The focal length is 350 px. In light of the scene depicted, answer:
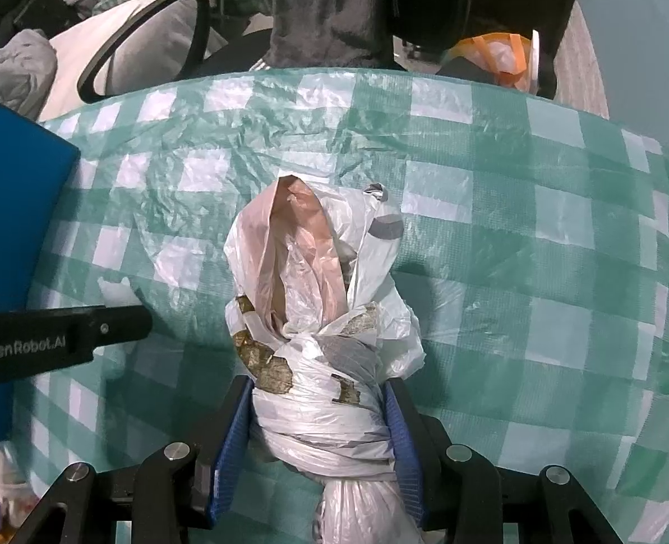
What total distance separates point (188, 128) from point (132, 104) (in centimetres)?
8.7

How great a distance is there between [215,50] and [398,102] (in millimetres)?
1228

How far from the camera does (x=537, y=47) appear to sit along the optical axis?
1.543ft

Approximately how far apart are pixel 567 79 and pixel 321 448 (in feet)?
3.079

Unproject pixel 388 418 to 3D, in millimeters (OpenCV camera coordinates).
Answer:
(17, 44, 99)

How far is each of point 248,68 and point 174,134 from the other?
384 mm

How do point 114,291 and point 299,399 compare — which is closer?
point 299,399

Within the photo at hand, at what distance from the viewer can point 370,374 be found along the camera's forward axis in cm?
10.2

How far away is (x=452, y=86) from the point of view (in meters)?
0.174

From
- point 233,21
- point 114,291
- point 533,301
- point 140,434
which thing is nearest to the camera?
point 533,301

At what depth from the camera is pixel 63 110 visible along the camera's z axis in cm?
68.2

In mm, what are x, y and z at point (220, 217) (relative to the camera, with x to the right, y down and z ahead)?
(-64, -32, 188)

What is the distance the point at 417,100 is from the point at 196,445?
0.193 meters

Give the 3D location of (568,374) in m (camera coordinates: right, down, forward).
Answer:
(0.112, 0.046, 0.132)

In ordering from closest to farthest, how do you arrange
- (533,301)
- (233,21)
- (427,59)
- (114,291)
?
(533,301)
(114,291)
(427,59)
(233,21)

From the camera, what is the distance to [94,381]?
187mm

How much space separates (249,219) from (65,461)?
0.255 metres

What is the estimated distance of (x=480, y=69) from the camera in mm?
262

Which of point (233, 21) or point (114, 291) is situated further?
point (233, 21)

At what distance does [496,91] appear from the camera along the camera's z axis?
0.168 m

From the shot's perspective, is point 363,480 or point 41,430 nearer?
point 363,480

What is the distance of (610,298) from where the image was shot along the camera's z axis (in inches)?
5.27

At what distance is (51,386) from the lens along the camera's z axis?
0.197 meters
